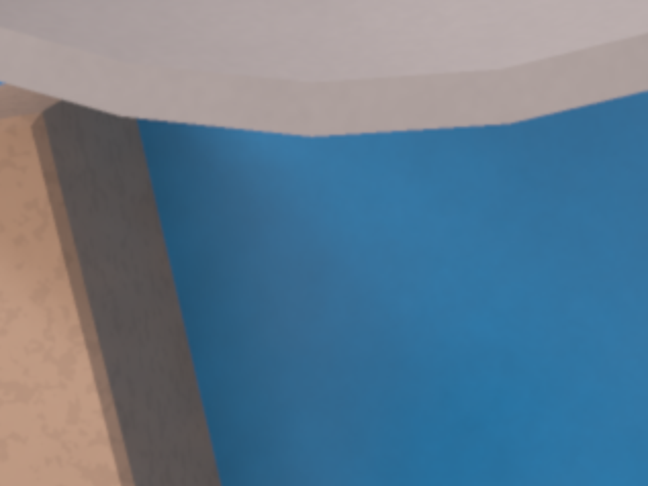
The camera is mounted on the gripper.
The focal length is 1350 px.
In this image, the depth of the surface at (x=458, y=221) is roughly 12.3 cm.
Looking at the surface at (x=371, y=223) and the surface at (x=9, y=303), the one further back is the surface at (x=371, y=223).
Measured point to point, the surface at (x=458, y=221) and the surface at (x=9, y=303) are 4.3 cm apart.
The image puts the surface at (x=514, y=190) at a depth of 12.1 cm.
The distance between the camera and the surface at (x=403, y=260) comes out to 12.4 cm.
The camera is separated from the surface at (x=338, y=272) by 12.5 cm.
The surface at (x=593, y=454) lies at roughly 12.8 cm from the camera.
